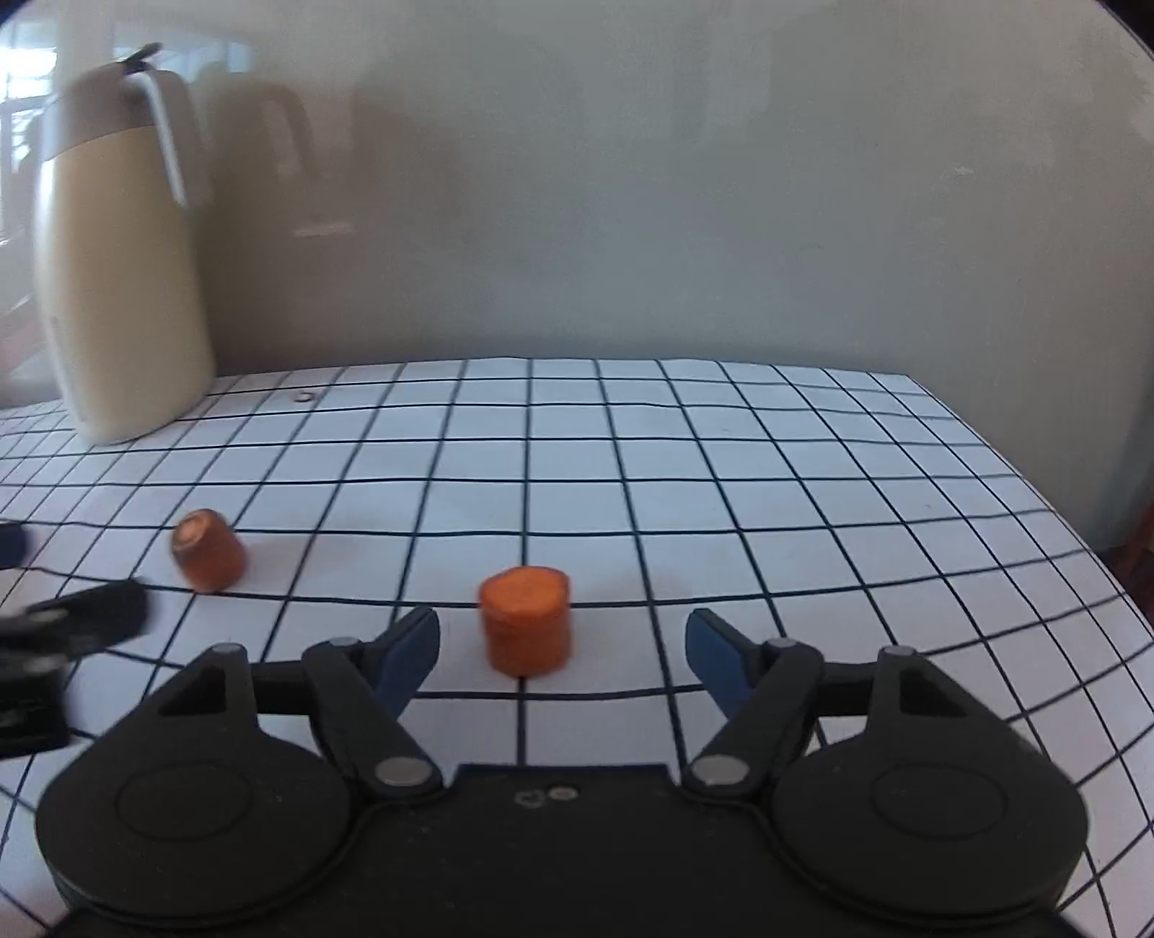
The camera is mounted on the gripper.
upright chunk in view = yes
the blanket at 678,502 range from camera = not in frame
